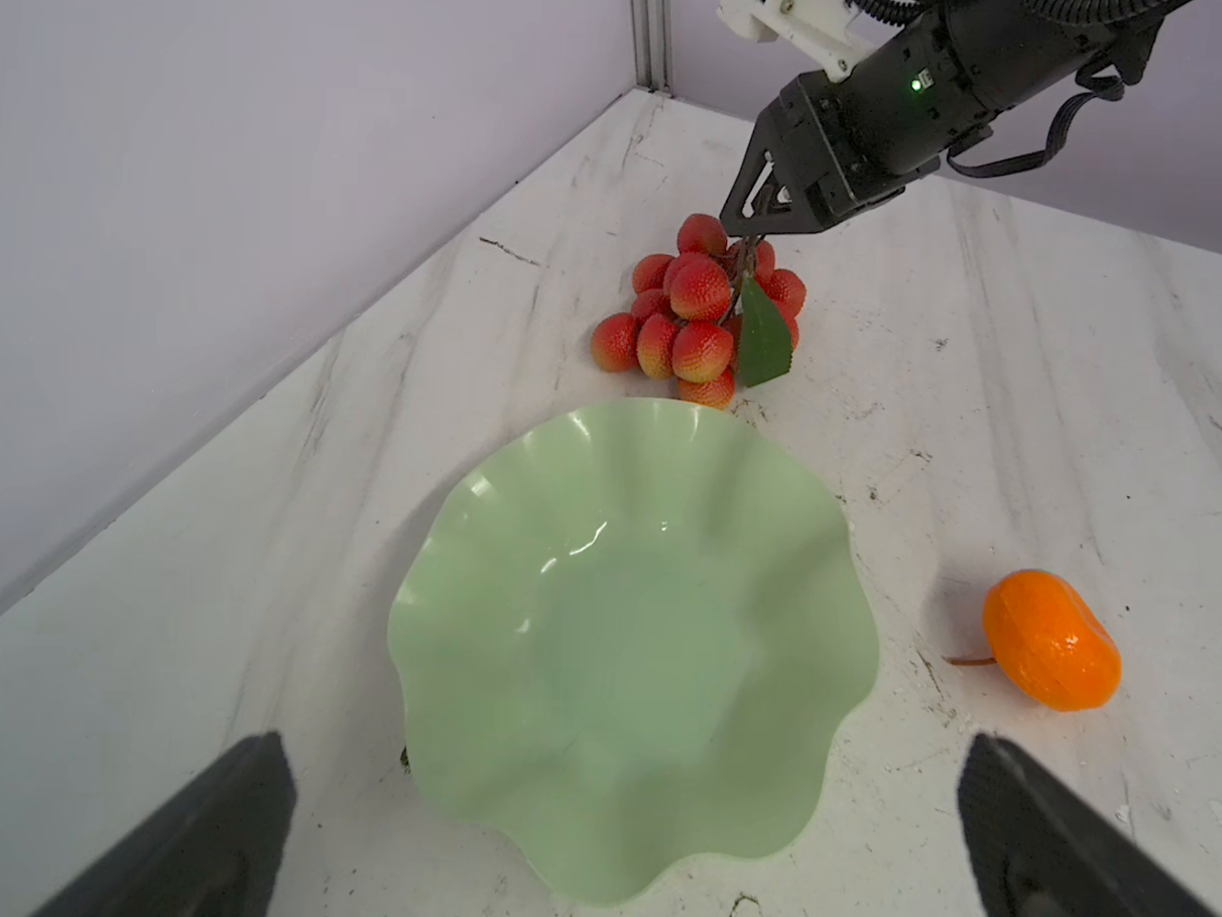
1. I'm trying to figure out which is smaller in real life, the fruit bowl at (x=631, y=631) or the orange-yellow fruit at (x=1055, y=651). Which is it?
the orange-yellow fruit
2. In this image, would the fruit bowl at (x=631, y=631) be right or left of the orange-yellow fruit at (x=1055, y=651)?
left
